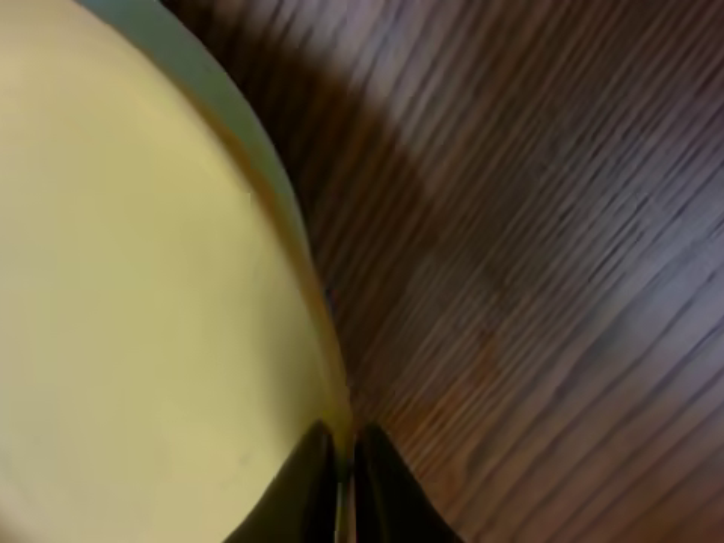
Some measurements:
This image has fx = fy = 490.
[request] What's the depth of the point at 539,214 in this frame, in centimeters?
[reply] Approx. 13.0 centimetres.
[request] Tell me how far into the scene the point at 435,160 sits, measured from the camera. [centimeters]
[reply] Approx. 12.9 centimetres.
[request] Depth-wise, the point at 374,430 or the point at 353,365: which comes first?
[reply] The point at 374,430.
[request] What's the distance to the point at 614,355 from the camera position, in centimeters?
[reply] Approx. 14.2 centimetres.
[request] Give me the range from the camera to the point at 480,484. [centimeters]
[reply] Approx. 16.9 centimetres.
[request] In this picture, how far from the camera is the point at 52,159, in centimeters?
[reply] Approx. 12.6 centimetres.
